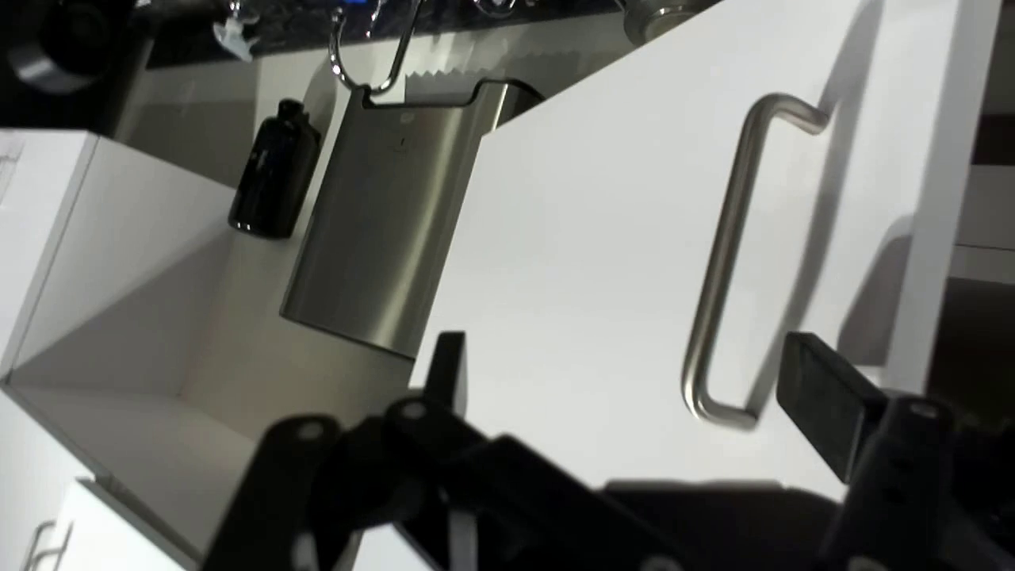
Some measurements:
Question: At which pixel can you see a black bottle, and how far away, in cm? Not visible? Then just say "None".
Answer: x=277, y=174, 122 centimeters

Question: Locate the grey metal box with one point. Not visible? Then just say "None".
Answer: x=381, y=222

